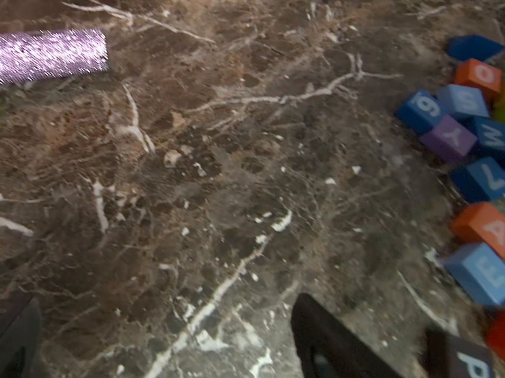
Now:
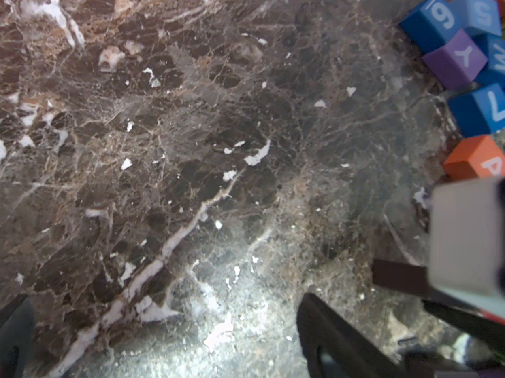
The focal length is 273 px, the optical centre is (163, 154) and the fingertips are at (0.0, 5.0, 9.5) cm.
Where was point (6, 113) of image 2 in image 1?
[108, 198]
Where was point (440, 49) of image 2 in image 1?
[429, 132]
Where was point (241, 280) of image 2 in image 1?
[276, 323]
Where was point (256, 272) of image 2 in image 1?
[287, 316]
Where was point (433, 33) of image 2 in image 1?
[421, 120]
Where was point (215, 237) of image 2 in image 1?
[253, 287]
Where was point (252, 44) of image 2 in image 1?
[271, 140]
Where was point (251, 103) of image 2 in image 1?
[274, 183]
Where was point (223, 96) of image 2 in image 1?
[252, 179]
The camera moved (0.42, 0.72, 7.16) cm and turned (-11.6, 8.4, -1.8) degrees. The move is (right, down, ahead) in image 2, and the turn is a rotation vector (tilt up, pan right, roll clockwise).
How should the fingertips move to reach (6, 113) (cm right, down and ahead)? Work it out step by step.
In image 1: (108, 198)
Lens distortion: small
Without the rotation = (108, 198) rotated by (11.6, -8.4, 1.8) degrees = (65, 140)
Parallax in x = 65 − 6 = 59 px
Pixels from centre = 65 − 163 = -98 px
Depth = (focal length × move right − pixels from centre × move ahead) / parallax = (273 × 0.42 − (-98) × 7.16) / 59 = (114.66 − (-701.68)) / 59 = 816.34 / 59 = 13.8 cm
Right of the camera = (x − centre x) × depth / focal length = (6 − 163) × 13.8 / 273 = -7.9 cm
Down from the camera = (y − centre y) × depth / focal length = (113 − 154) × 13.8 / 273 = -2.1 cm
Offset = (right, down, depth) − fingertips = (-7.9, -2.1, 13.8) − (0.0, 5.0, 9.5) = (-7.9, -7.1, 4.3) cm
Between the fingers? no
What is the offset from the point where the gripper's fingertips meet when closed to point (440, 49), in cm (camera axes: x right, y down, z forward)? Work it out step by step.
In image 1: (429, 132)
Lens distortion: small
Without the rotation = (429, 132) rotated by (11.6, -8.4, 1.8) degrees = (368, 88)
Parallax in x = 368 − 440 = -72 px
Pixels from centre = 368 − 163 = 205 px
Depth = (focal length × move right − pixels from centre × move ahead) / parallax = (273 × 0.42 − 205 × 7.16) / (-72) = (114.66 − 1467.8) / (-72) = -1353.14 / (-72) = 18.8 cm
Right of the camera ≈ 19.1 cm
Down from the camera ≈ -6.9 cm
Offset = (right, down, depth) − fingertips = (19.1, -6.9, 18.8) − (0.0, 5.0, 9.5) = (19.1, -11.9, 9.3) cm
Between the fingers? no
